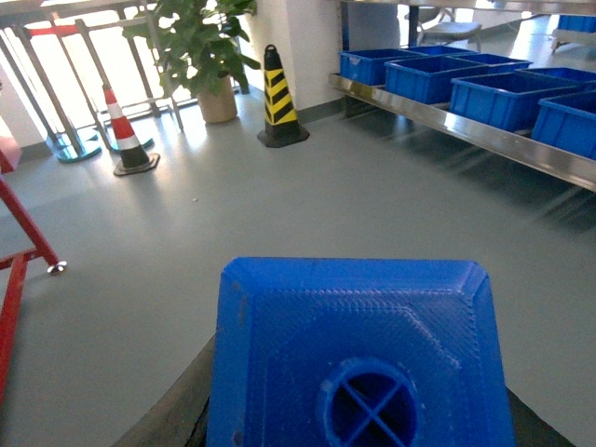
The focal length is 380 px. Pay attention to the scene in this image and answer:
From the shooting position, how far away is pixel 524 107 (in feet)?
5.429

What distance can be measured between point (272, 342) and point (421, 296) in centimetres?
2.6

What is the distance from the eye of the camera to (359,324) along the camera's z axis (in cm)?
6.3

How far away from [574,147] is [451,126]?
58.2 centimetres

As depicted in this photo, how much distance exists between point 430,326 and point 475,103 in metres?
1.993

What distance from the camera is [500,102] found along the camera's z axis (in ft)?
5.481

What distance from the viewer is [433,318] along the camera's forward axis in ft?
0.205

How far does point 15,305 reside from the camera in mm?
1464

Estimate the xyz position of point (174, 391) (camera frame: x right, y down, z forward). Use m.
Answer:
(-0.026, 0.032, 0.075)

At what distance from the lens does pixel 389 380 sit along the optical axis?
0.204 feet

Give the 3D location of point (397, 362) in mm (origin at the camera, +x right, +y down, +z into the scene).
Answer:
(15, 22, 62)

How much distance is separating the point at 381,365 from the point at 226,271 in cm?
3.2

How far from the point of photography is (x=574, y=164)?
1432mm

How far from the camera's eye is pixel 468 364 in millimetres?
61

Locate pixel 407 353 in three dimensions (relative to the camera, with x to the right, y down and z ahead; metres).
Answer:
(0.017, 0.020, 0.062)

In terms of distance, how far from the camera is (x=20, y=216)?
160.9cm
